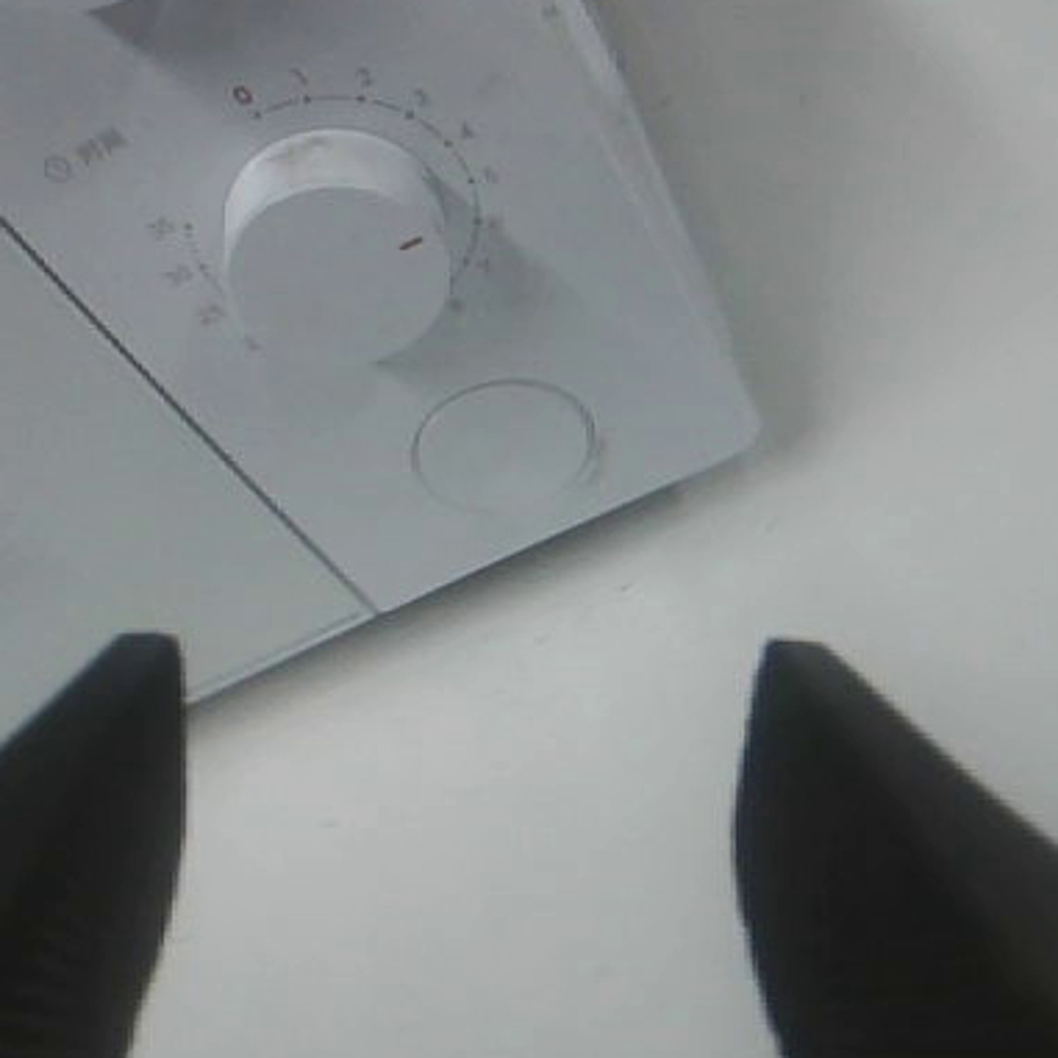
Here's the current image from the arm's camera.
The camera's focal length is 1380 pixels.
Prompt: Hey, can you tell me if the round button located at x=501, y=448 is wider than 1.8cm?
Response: Yes

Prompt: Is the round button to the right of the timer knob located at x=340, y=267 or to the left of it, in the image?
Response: Right

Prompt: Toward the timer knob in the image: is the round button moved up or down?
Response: Up

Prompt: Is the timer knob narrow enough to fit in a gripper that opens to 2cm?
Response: No

